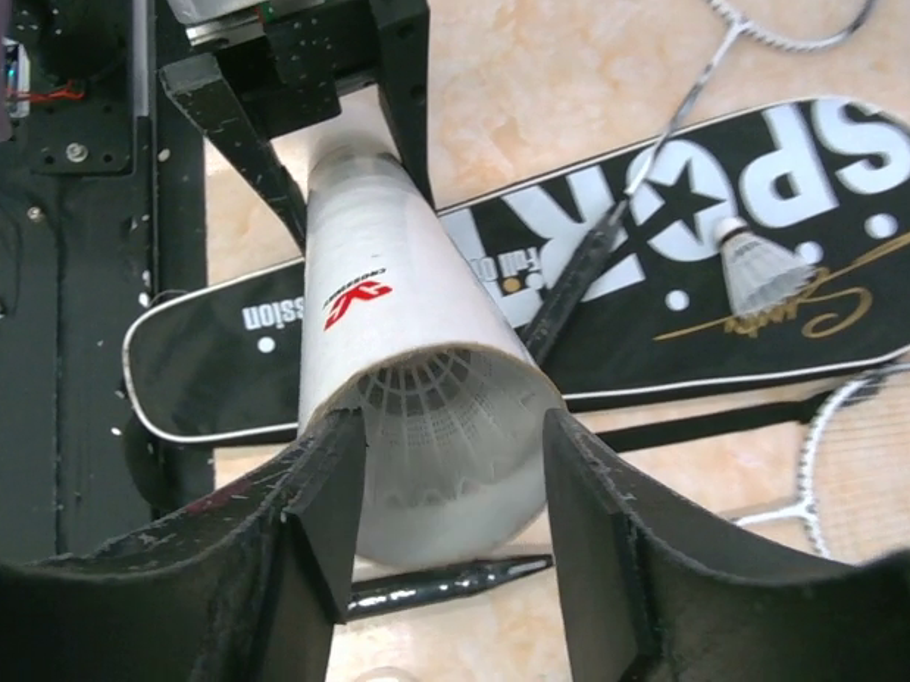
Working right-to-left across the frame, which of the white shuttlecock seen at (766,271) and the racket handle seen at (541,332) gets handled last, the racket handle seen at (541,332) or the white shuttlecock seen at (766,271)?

The racket handle

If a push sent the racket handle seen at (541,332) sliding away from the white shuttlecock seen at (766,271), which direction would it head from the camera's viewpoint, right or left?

Left

